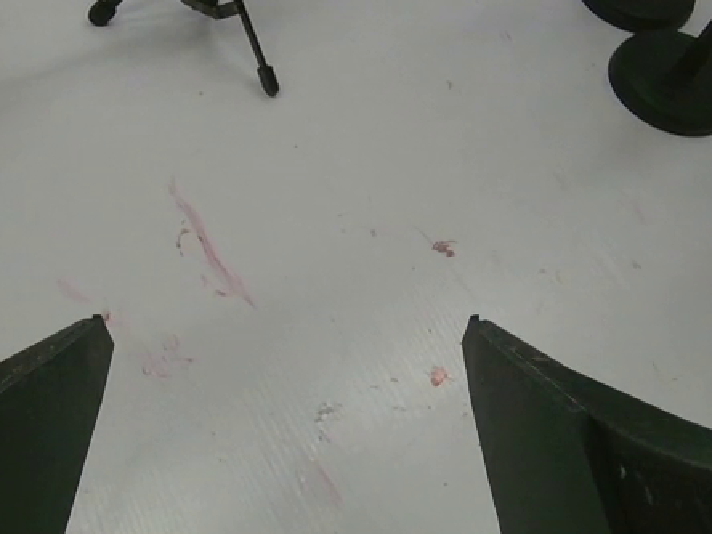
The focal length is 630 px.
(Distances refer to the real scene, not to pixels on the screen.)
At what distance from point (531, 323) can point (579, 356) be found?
1.44 inches

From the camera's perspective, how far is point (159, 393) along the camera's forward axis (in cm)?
36.3

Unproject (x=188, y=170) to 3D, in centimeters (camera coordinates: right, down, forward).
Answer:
(-11.9, -6.8, 43.7)

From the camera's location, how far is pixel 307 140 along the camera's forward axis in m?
0.465

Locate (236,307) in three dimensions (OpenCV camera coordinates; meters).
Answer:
(-0.076, 0.025, 0.395)

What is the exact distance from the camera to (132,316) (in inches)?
15.02

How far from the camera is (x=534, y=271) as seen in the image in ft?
1.450

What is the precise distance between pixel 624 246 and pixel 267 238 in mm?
257

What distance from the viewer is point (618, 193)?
1.593 ft

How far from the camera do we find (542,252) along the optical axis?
0.450 m

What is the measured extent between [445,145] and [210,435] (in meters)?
0.273

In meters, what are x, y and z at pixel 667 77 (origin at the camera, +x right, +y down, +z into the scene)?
(0.256, -0.156, 0.531)

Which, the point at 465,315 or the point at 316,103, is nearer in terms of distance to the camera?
the point at 465,315

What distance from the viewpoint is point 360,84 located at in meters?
0.499

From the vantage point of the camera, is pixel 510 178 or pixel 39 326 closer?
pixel 39 326

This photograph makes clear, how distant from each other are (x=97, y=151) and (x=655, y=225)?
41.0cm

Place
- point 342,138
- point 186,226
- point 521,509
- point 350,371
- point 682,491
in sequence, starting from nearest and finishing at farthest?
point 682,491 → point 521,509 → point 350,371 → point 186,226 → point 342,138

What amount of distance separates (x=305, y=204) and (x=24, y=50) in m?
0.254

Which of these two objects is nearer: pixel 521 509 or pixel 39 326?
pixel 521 509

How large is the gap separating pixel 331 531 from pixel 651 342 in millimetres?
246

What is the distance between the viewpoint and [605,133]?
1.681 feet

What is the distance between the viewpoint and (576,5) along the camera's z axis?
583 millimetres

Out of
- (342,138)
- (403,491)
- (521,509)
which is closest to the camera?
(521,509)
